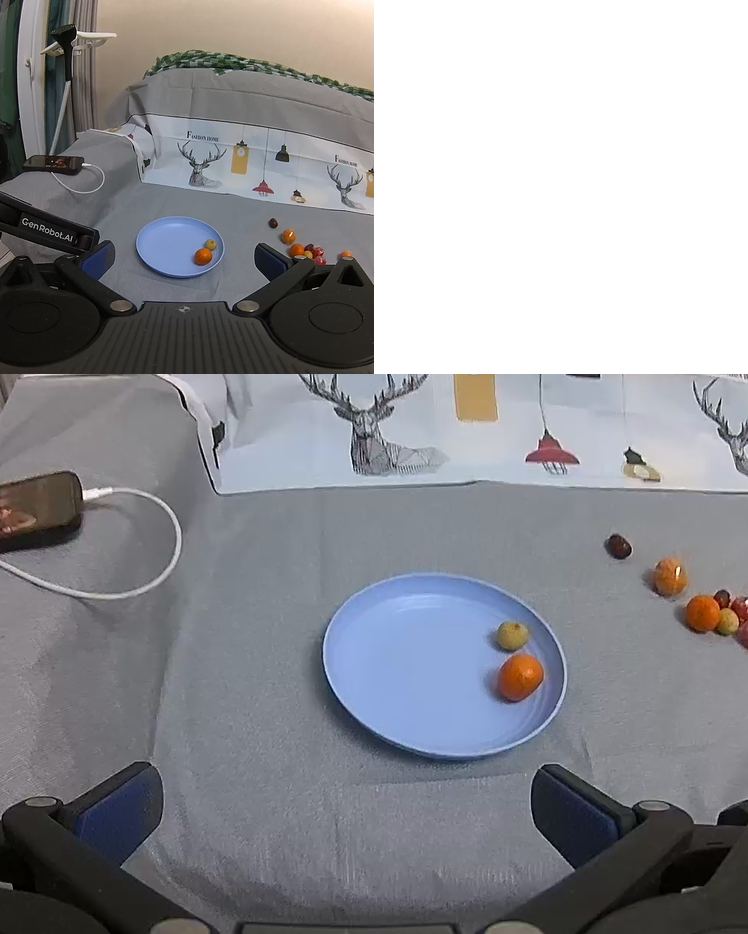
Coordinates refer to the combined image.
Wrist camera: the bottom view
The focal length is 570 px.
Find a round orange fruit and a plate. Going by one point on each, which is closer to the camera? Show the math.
Round orange fruit: at (519, 676), depth ≈ 42.6 cm
Plate: at (414, 657), depth ≈ 47.0 cm
Compare the depths: 42.6 < 47.0
Answer: round orange fruit
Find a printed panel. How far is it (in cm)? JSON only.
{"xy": [521, 413], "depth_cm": 72.5}
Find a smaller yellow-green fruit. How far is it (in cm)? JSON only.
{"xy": [513, 634], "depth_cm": 46.5}
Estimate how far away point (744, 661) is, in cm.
46.5
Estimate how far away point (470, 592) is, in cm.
50.9
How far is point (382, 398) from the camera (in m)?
0.717
